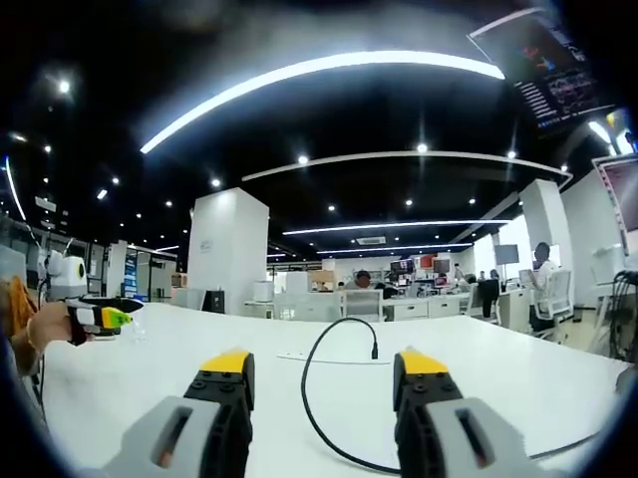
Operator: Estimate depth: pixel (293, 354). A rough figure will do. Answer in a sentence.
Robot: It's roughly 22 inches from the lens.
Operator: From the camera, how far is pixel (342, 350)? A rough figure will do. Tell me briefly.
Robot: About 23 inches from the camera.
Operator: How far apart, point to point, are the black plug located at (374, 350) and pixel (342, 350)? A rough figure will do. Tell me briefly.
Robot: 5 inches or so.
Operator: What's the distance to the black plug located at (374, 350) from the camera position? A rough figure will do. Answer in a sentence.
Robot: Its depth is about 19 inches.
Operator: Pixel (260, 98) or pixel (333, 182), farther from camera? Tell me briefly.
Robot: Probably pixel (333, 182).
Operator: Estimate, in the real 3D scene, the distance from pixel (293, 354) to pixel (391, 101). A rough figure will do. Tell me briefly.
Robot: Close to 102 inches.
